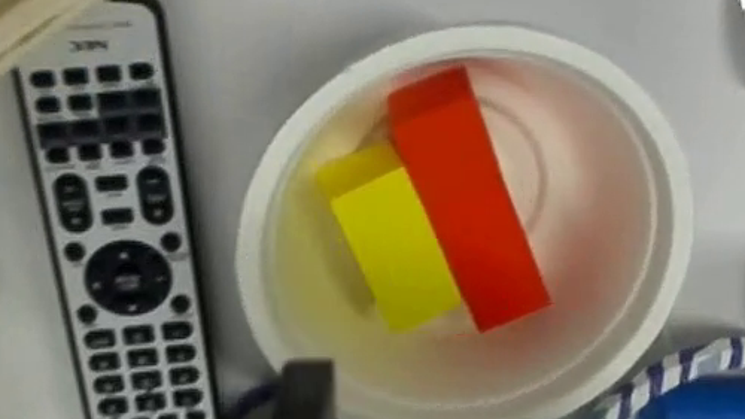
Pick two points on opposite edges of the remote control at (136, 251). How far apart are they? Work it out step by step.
Actual size ~ 4.9 cm
Opposite edges: (52, 263), (190, 244)
Apparent size = sqrt((190 - 52)**2 + (263 - 244)**2) = 139 px
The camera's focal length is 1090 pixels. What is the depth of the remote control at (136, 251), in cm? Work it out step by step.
Depth = focal length * actual size / apparent size = 1090 * 4.9 / 139 = 38.4 cm
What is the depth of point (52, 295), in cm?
41.0
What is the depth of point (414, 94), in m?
0.372
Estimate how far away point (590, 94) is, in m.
0.357
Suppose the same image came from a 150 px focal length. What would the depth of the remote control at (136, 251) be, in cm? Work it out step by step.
Depth = focal length * actual size / apparent size = 150 * 4.9 / 139 = 5.3 cm
